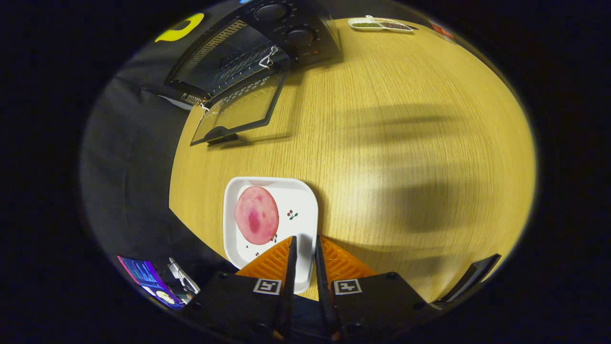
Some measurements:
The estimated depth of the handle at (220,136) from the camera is 19 centimeters.
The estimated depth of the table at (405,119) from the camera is 12 centimeters.
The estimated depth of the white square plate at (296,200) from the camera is 16 centimeters.
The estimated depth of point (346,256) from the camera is 10 centimeters.
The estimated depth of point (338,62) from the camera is 16 centimeters.
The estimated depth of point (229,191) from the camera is 20 centimeters.
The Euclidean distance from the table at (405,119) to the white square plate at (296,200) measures 15 centimeters.
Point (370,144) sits 14 centimeters from the camera.
